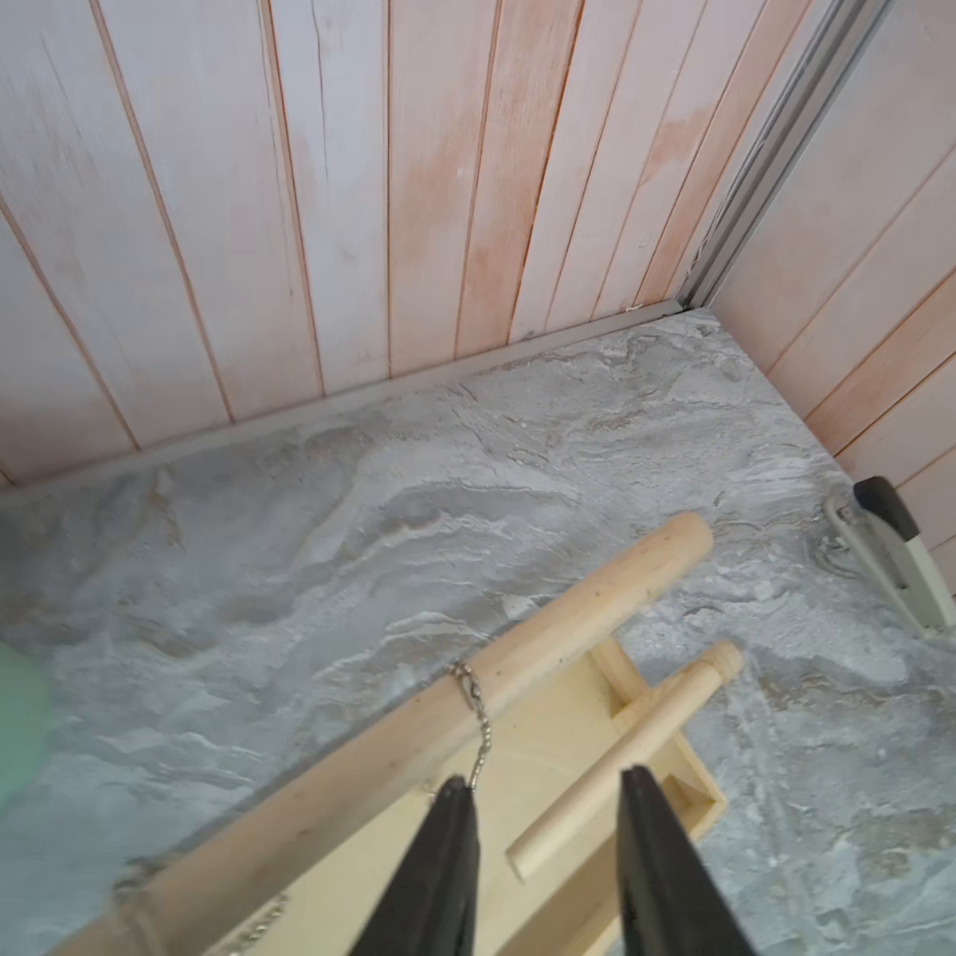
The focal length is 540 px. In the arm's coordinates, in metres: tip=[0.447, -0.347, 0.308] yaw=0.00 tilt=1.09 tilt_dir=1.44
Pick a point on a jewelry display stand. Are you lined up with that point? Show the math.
Jewelry display stand: at (540, 638)
Spot straight below the gripper: (429, 854)
Offset right in the image: about 0.009 m
Offset up in the image: about 0.042 m
Image right, in the arm's axes = (cos(yaw), sin(yaw)) = (cos(0.00), sin(0.00)) = (1.000, 0.000)
Image up, in the arm's axes = (-sin(yaw), cos(yaw)) = (0.000, 1.000)
Move = offset right * image right + offset up * image up = 0.009 * (1.000, 0.000) + 0.042 * (0.000, 1.000) = (0.009, 0.042) m
Goal = tip + move = (0.447, -0.347) + (0.009, 0.042) = (0.456, -0.305) m
Length of the move = sqrt(0.009^2 + 0.042^2) = 0.043 m
Lined up (within 0.02 m)? 0.043 >= 0.02, so no
